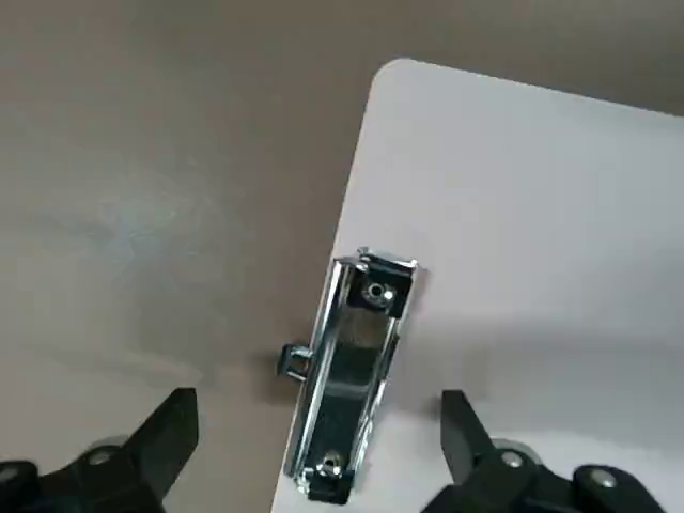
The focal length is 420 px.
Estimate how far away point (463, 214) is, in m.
0.14
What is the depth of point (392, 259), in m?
0.14
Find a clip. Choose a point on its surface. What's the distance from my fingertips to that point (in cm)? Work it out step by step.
Where the fingertips would meet: pixel (322, 397), depth ~ 15.6 cm
Clip: pixel (343, 368), depth ~ 15.1 cm
Forward = object depth - fingertip depth = 15.1 - 15.6 = -0.5 cm
Right of the fingertips ~ 0.8 cm
Down from the fingertips ~ -1.2 cm
Distance = sqrt(forward**2 + right**2 + down**2) = sqrt((-0.5)**2 + 0.8**2 + (-1.2)**2) = 1.5 cm
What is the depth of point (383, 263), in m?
0.14
